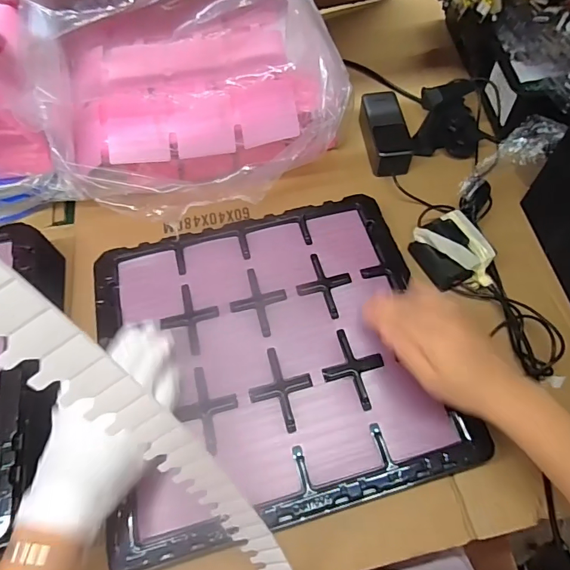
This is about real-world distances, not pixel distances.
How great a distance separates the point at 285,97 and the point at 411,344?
1.083ft

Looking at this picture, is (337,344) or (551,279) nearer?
(337,344)

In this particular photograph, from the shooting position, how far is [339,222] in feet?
1.852

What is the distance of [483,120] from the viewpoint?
0.661m

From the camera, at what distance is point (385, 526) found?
444 mm

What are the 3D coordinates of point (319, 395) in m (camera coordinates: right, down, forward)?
(0.036, 0.116, 0.471)

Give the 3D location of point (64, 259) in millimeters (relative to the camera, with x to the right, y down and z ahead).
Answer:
(-298, -35, 581)

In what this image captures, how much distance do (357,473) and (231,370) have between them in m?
0.164

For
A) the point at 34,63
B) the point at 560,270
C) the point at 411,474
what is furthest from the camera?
the point at 560,270

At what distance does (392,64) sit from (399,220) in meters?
0.335

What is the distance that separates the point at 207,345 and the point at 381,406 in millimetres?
201

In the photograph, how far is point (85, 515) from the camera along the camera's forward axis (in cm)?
36.8

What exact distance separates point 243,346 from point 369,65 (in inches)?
22.03

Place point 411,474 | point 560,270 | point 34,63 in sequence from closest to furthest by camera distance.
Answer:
point 411,474 → point 34,63 → point 560,270

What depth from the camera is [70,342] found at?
19.0 centimetres

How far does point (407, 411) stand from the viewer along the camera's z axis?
0.464 metres

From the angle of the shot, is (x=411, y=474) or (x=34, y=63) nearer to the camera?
(x=411, y=474)

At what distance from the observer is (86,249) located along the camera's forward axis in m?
0.593

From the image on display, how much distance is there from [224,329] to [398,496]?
9.84 inches

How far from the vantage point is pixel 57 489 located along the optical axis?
372mm

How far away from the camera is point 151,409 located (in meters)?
0.247

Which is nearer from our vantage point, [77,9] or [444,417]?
[444,417]

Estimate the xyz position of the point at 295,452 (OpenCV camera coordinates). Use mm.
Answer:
(10, 166, 447)
